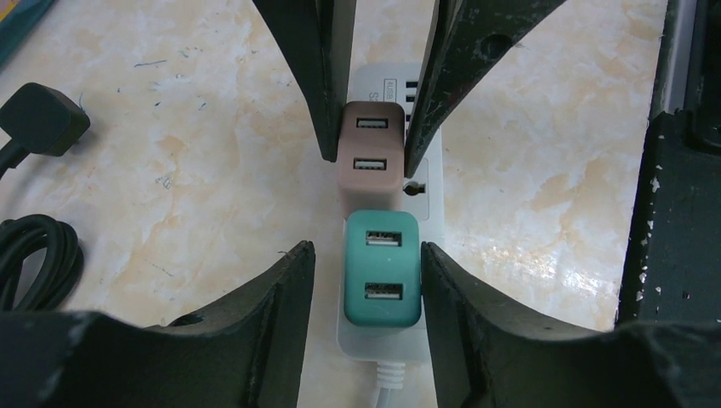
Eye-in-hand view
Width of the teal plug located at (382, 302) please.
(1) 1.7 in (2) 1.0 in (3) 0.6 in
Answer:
2
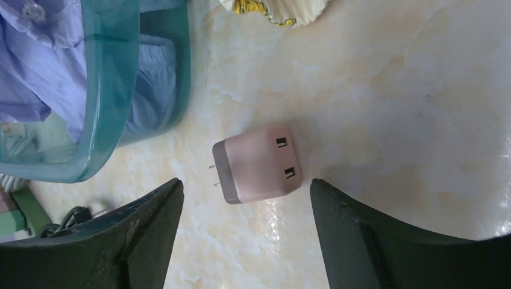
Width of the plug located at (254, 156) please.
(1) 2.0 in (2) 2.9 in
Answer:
1
